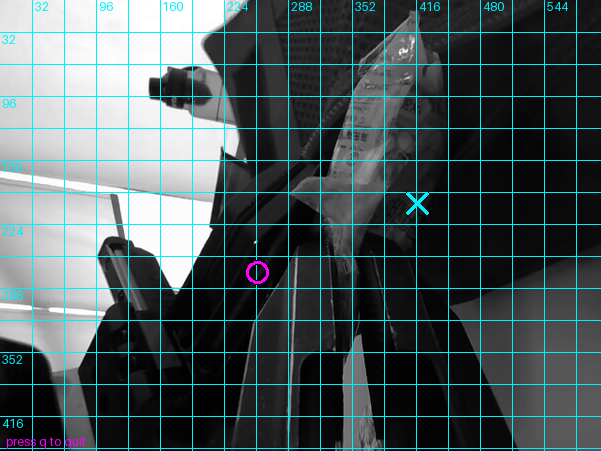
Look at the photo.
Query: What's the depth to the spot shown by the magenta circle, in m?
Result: 0.095 m.
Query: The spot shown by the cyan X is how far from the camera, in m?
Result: 0.093 m.
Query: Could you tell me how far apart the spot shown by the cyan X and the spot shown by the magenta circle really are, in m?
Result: 0.044 m.
